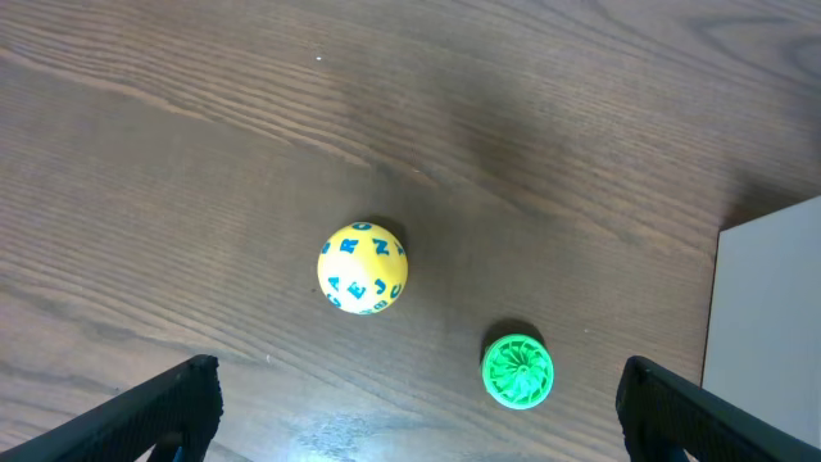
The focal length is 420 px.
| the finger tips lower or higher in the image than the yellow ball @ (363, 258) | lower |
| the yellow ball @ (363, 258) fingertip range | 0.19 metres |
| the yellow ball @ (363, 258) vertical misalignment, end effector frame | down by 0.07 metres |
